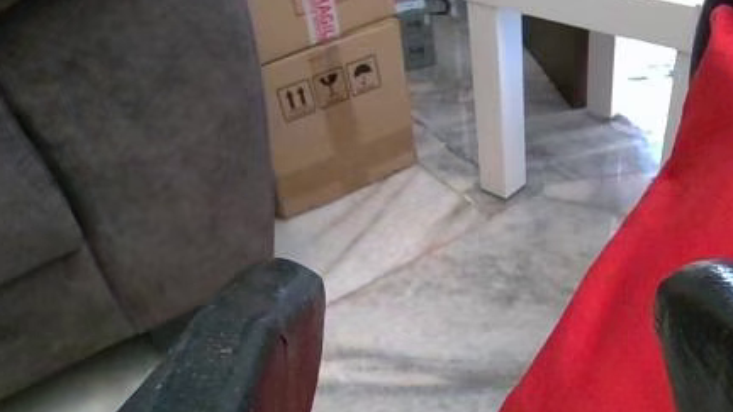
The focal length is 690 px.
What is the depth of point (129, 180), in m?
0.637
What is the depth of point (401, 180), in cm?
103.0
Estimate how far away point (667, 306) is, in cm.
9.9
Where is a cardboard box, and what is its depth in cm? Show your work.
Pixel: (341, 136)
Opposite edges: (326, 44), (348, 192)
Size in the image = sqrt((348 - 326)^2 + (192 - 44)^2) = 150 px
Real size ≈ 21.6 cm
Distance = focal length * real size / size in the image = 690 * 21.6 / 150 = 99.4 cm
